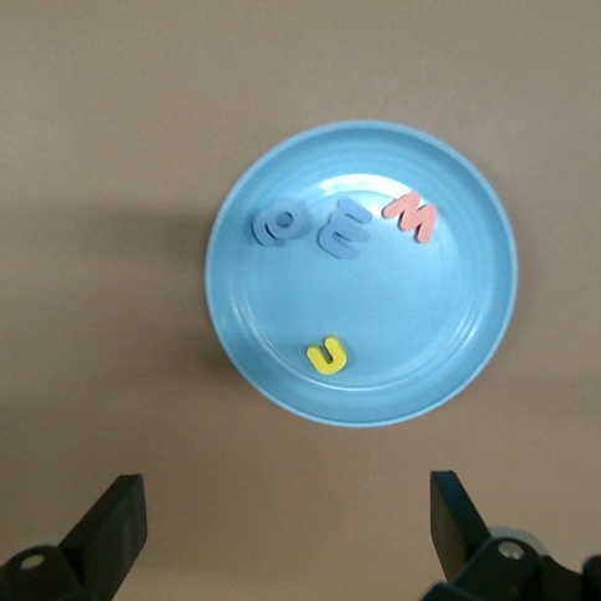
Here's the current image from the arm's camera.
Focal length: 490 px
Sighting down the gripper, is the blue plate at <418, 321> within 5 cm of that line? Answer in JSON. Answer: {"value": false}
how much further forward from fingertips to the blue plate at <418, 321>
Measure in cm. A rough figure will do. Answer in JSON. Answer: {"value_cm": 17}
